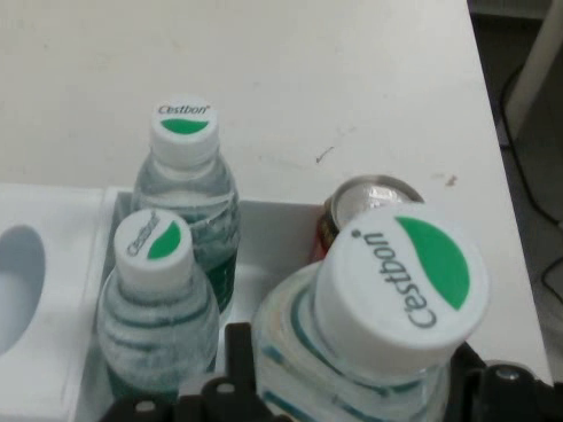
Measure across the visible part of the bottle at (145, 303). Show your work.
Physical size ~ 5.5 cm
Opposite edges: (99, 301), (217, 308)
Apparent size = sqrt((217 - 99)**2 + (308 - 301)**2) = 118 px
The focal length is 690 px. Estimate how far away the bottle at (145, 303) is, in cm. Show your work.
Depth = focal length * physical size / apparent size = 690 * 5.5 / 118 = 32.2 cm
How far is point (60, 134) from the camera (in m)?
0.562
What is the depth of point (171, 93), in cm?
59.4
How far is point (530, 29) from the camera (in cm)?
155.2
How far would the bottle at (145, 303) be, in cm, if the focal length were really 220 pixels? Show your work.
Depth = focal length * physical size / apparent size = 220 * 5.5 / 118 = 10.3 cm
